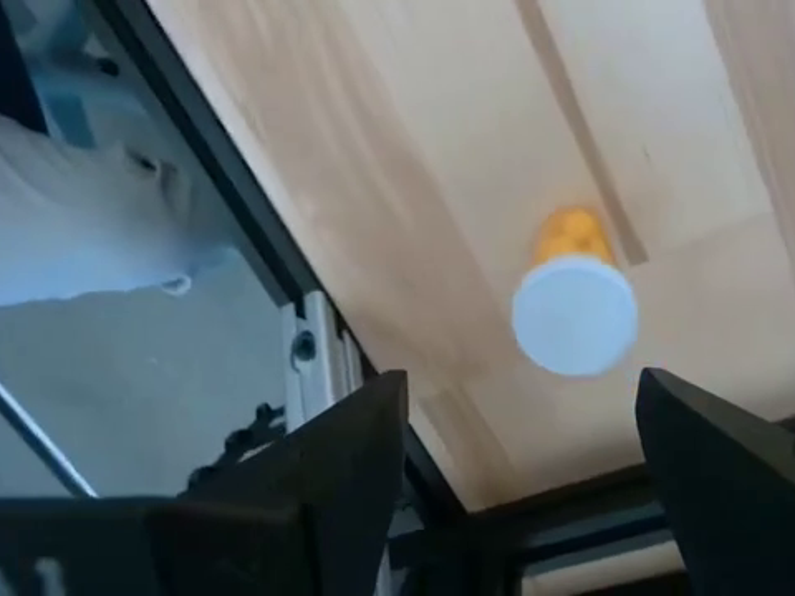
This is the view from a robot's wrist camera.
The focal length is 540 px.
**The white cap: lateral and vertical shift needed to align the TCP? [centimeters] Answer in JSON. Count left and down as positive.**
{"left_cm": -0.9, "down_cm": -1.8}

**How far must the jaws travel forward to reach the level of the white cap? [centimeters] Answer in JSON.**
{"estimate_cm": 0.6}

